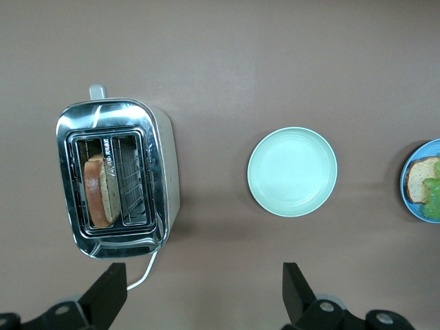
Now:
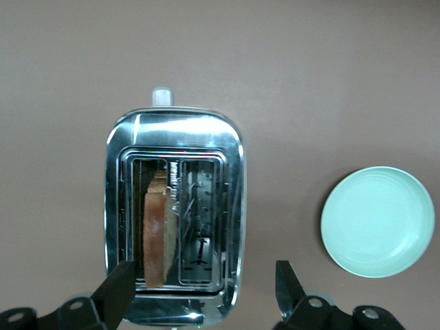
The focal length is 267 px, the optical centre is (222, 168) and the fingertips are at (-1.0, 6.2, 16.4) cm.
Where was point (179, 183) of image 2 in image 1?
[111, 154]
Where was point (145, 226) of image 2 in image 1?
[86, 183]
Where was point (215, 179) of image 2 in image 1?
[137, 147]
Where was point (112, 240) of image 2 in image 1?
[70, 200]
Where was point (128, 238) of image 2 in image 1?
[82, 198]
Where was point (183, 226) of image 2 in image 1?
[122, 185]
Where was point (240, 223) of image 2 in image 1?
[160, 177]
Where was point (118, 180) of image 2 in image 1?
[68, 156]
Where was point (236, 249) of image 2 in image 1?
[160, 196]
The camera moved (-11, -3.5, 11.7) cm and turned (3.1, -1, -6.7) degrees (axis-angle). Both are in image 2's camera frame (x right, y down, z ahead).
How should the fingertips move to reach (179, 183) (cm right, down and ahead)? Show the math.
In image 1: (111, 154)
Lens distortion: small
Corrected for the turn = (111, 154) rotated by (-3.1, 1, 6.7) degrees = (118, 156)
Parallax in x = 118 − 179 = -61 px
Pixels from centre = 118 − 222 = -104 px
Depth = (focal length × move right − pixels from centre × move ahead) ÷ parallax = (267 × (-11) − (-104) × 11.7) ÷ (-61) = (-2937 − (-1216.8)) ÷ (-61) = -1720.2 ÷ (-61) = 28.2 cm
Right of the camera = (x − centre x) × depth ÷ focal length = (179 − 222) × 28.2 ÷ 267 = -4.5 cm
Down from the camera = (y − centre y) × depth ÷ focal length = (183 − 168) × 28.2 ÷ 267 = 1.6 cm
From the fingertips = (right, down, depth) − fingertips = (-4.5, 1.6, 28.2) − (-1.0, 6.2, 16.4) = (-3.5, -4.6, 11.8) cm
Would the fingertips close on that exact spot? no
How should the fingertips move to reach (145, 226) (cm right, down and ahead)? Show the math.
In image 1: (86, 183)
Lens distortion: small
Corrected for the turn = (86, 183) rotated by (-3.1, 1, 6.7) degrees = (90, 182)
Parallax in x = 90 − 145 = -55 px
Pixels from centre = 90 − 222 = -132 px
Depth = (focal length × move right − pixels from centre × move ahead) ÷ parallax = (267 × (-11) − (-132) × 11.7) ÷ (-55) = (-2937 − (-1544.4)) ÷ (-55) = -1392.6 ÷ (-55) = 25.3 cm
Right of the camera = (x − centre x) × depth ÷ focal length = (145 − 222) × 25.3 ÷ 267 = -7.3 cm
Down from the camera = (y − centre y) × depth ÷ focal length = (226 − 168) × 25.3 ÷ 267 = 5.5 cm
From the fingertips = (right, down, depth) − fingertips = (-7.3, 5.5, 25.3) − (-1.0, 6.2, 16.4) = (-6.3, -0.7, 8.9) cm
Would the fingertips close on that exact spot? no
